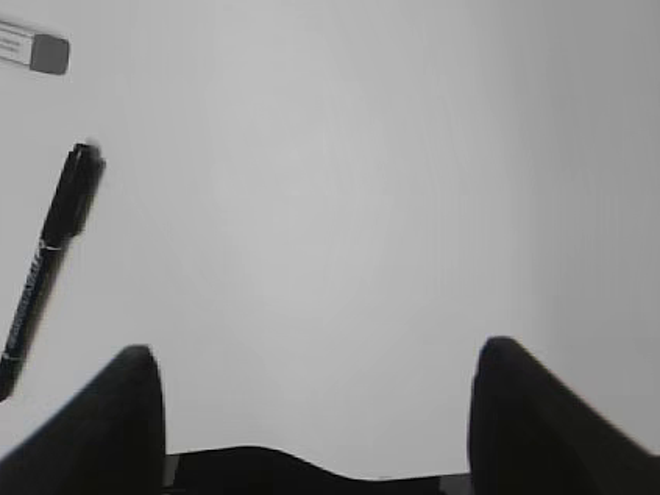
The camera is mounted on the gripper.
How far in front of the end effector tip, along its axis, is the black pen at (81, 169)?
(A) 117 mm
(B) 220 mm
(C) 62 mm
(B)

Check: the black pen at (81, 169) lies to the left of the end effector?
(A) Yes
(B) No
(A)

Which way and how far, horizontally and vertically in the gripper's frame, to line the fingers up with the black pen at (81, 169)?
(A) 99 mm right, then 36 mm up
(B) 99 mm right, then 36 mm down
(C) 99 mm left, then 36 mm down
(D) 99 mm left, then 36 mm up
(C)

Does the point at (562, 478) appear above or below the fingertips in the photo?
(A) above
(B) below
(B)

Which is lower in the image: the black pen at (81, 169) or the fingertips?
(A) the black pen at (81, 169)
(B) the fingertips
(B)

